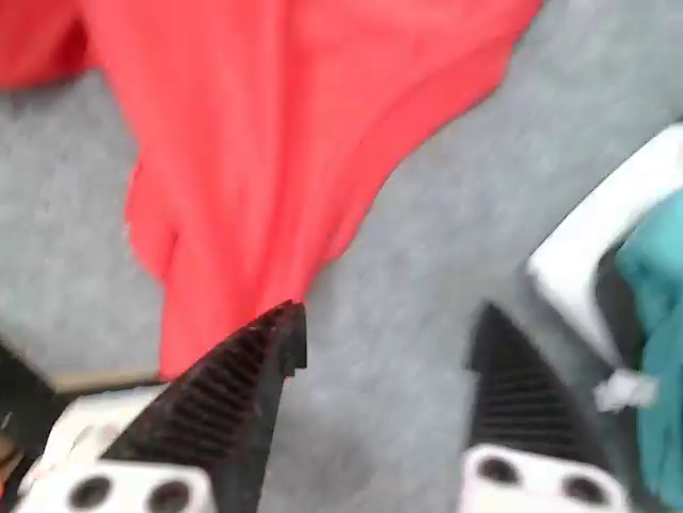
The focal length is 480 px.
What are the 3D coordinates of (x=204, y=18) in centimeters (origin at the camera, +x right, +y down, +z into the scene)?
(-5.3, -9.4, 19.6)

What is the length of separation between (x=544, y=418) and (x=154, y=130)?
0.185 m

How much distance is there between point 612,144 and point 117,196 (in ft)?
0.731

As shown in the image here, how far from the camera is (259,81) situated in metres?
0.204

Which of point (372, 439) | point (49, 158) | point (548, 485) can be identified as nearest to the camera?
point (548, 485)

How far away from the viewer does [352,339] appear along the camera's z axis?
242mm

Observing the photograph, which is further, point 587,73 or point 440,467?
point 440,467

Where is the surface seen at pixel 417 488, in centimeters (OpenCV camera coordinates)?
(4.6, 13.2, 27.2)

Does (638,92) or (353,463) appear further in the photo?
(353,463)

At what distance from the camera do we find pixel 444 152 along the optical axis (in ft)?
0.713

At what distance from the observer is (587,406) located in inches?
10.34

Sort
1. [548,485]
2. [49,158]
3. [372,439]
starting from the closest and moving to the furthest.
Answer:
[548,485], [49,158], [372,439]

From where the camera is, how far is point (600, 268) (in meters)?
0.216

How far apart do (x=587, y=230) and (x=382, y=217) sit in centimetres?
9.1

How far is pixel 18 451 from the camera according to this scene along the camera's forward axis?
8.85 inches

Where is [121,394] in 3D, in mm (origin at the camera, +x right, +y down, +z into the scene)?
(-104, 69, 237)

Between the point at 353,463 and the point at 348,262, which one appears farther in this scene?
the point at 353,463

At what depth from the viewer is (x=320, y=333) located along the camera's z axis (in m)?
0.240

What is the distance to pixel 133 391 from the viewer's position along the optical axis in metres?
0.238

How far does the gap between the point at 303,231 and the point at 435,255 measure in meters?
0.064

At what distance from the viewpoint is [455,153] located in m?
0.218

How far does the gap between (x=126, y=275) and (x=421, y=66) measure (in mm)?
161

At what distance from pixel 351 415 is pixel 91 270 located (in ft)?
0.479
